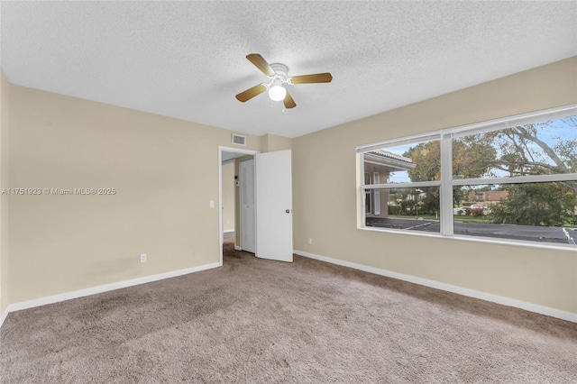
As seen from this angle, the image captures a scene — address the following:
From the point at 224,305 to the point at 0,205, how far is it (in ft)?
7.83

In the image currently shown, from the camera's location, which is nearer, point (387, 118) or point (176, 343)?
point (176, 343)

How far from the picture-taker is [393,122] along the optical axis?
355cm

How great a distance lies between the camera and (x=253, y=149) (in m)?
4.81

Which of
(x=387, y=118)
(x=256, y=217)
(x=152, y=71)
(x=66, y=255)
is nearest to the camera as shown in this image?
(x=152, y=71)

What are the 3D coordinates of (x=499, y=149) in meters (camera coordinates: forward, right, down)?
(2.77, 2.47, -0.50)

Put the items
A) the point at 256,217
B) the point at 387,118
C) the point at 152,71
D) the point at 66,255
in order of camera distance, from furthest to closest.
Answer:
1. the point at 256,217
2. the point at 387,118
3. the point at 66,255
4. the point at 152,71

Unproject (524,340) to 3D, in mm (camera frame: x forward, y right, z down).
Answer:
(1989, 1981, 1246)

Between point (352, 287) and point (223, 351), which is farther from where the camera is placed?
point (352, 287)

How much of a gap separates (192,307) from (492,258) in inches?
135

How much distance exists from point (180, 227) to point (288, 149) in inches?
103

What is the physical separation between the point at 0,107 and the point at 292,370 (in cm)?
354

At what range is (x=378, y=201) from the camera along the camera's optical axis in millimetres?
3947

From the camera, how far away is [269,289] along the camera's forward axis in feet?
10.2

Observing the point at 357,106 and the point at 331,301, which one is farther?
the point at 357,106

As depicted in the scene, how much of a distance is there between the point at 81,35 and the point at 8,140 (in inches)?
67.2

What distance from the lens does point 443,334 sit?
81.7 inches

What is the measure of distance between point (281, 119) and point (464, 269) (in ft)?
10.8

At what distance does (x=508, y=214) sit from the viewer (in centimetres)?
272

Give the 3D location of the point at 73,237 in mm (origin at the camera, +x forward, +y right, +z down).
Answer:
(2904, -2638, 558)

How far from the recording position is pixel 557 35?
77.0 inches

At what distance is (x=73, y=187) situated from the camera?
9.63 feet

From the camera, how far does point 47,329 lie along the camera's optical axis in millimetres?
2193
